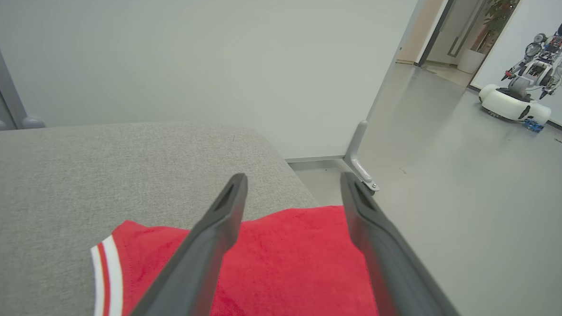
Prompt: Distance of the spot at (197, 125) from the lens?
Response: about 15.9 in

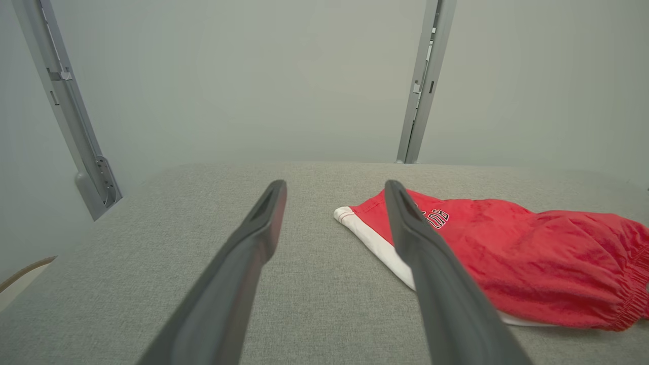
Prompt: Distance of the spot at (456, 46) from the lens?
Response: about 26.7 in

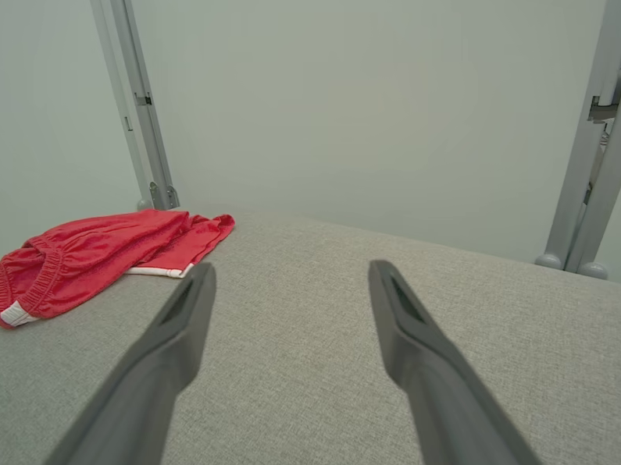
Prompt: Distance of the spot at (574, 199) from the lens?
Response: about 25.3 in

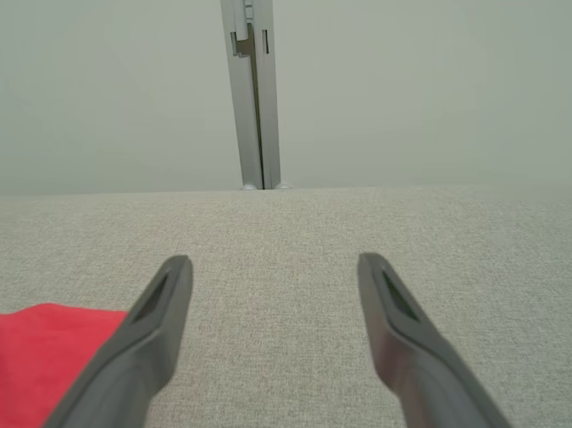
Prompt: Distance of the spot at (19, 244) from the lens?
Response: about 14.9 in

